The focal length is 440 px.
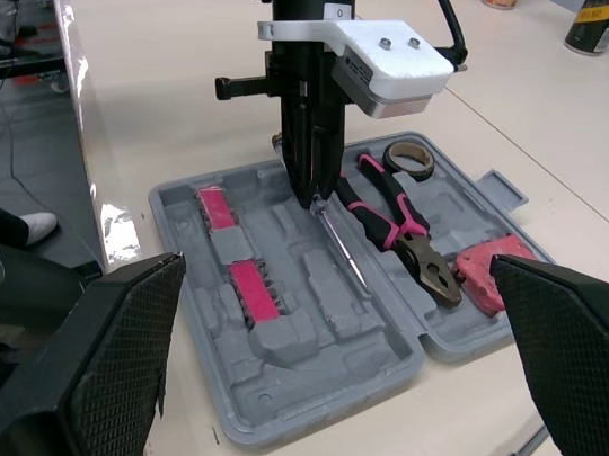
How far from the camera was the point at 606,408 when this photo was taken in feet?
0.217

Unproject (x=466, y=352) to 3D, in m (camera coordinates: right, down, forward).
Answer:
(0.094, 0.072, 0.258)

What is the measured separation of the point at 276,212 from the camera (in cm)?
33.1

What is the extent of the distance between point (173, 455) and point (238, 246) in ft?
0.422

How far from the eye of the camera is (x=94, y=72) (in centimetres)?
47.0

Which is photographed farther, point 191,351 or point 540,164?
point 540,164

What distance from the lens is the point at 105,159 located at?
1.227 ft

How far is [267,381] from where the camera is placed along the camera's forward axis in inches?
9.62

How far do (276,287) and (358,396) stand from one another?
3.37 inches

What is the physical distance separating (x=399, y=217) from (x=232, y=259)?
0.125 meters

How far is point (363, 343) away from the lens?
0.862ft

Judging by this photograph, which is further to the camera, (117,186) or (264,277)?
(117,186)

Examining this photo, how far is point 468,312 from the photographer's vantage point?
0.283 m

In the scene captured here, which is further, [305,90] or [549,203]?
[549,203]

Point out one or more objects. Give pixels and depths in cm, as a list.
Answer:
- tape roll (407, 171): 36.9 cm

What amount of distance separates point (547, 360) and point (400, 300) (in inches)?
7.92

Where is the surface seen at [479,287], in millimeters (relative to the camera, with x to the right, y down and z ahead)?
(112, 38, 286)

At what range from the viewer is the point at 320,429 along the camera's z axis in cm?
23.5
